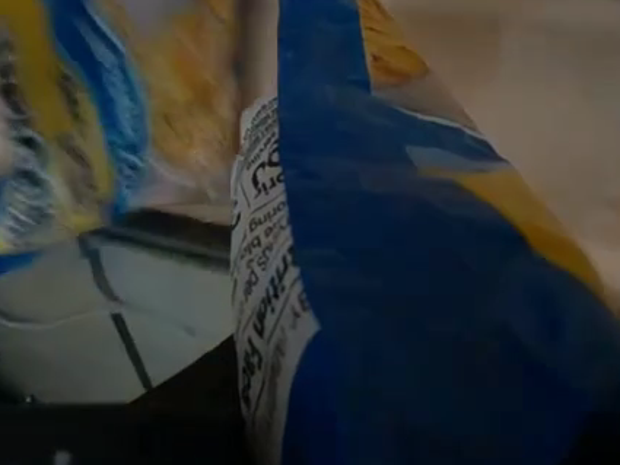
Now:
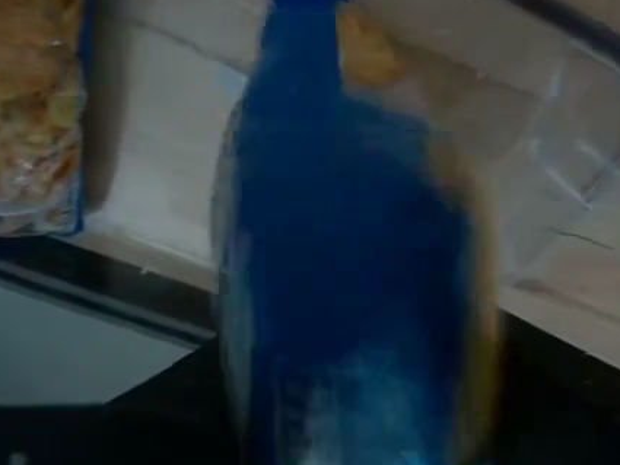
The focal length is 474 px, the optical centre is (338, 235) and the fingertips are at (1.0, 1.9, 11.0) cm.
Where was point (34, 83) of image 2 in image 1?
[206, 91]
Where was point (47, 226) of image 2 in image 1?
[211, 193]
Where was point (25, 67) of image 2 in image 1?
[201, 77]
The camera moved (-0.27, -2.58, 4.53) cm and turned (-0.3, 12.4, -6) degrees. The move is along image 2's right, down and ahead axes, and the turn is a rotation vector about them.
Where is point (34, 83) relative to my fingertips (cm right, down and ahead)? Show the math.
Match in image 1: (206, 91)
Lens distortion: small
With the camera's turn undone = (206, 91) rotated by (0.3, -12.4, 6) degrees = (104, 56)
Disparity in x = 104 - 34 = 70 px
Pixels from centre = 104 - 338 = -234 px
Depth = (focal length × move right - pixels from centre × move ahead) / disparity = (474 × (-0.27) - (-234) × 4.53) / 70 = (-127.98 - (-1060.02)) / 70 = 932.04 / 70 = 13.3 cm
Right of the camera ≈ -8.7 cm
Down from the camera ≈ -4.3 cm
Offset = (right, down, depth) - fingertips = (-8.7, -4.3, 13.3) - (1.0, 1.9, 11.0) = (-9.7, -6.2, 2.3) cm
Between the fingers? no
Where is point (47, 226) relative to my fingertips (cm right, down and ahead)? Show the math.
Match in image 1: (211, 193)
Lens distortion: small
With the camera's turn undone = (211, 193) rotated by (0.3, -12.4, 6) degrees = (98, 167)
Disparity in y = 167 - 226 = -59 px
Pixels from centre = 167 - 235 = -68 px
Depth = (focal length × move down - pixels from centre × move ahead) / disparity = (474 × (-2.58) - (-68) × 4.53) / (-59) = (-1222.92 - (-308.04)) / (-59) = -914.88 / (-59) = 15.5 cm
Right of the camera = (x - centre x) × depth / focal length = (47 - 338) × 15.5 / 474 = -9.5 cm
Down from the camera = (y - centre y) × depth / focal length = (226 - 235) × 15.5 / 474 = -0.3 cm
Offset = (right, down, depth) - fingertips = (-9.5, -0.3, 15.5) - (1.0, 1.9, 11.0) = (-10.5, -2.2, 4.5) cm
Between the fingers? no
